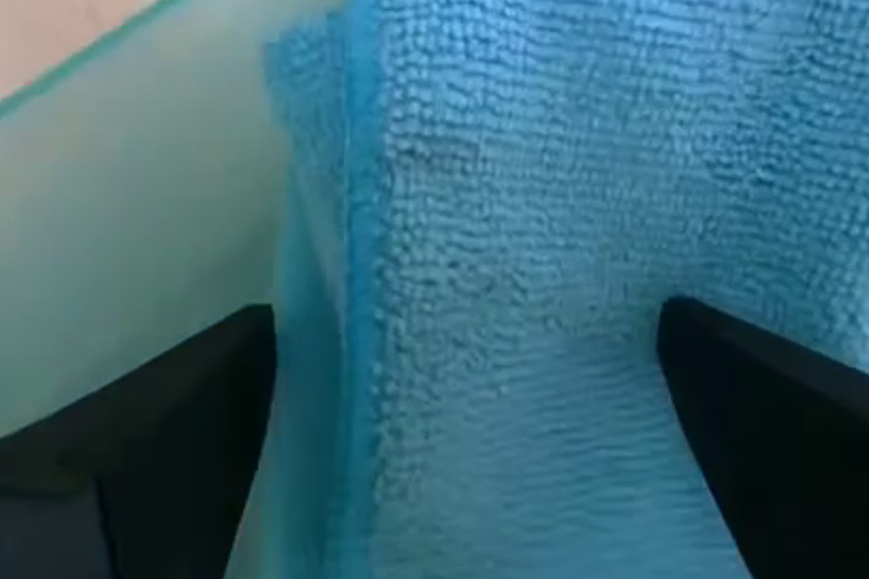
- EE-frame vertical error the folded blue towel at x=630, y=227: 2.0 centimetres up
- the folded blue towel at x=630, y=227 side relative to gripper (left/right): Right
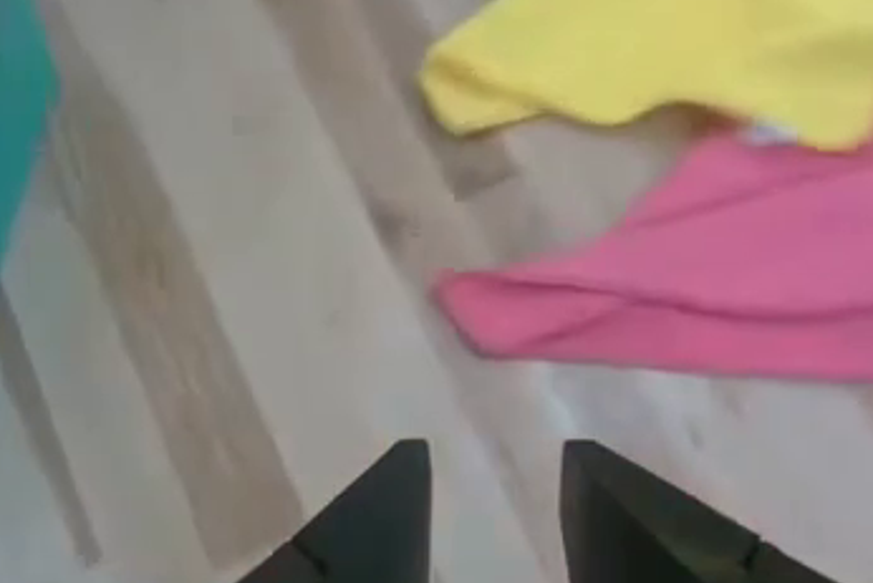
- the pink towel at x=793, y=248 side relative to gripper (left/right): Right
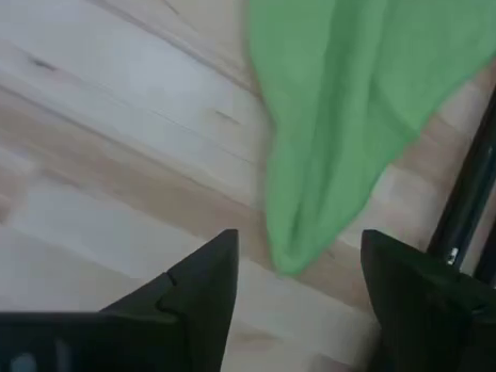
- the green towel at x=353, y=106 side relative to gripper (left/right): Right
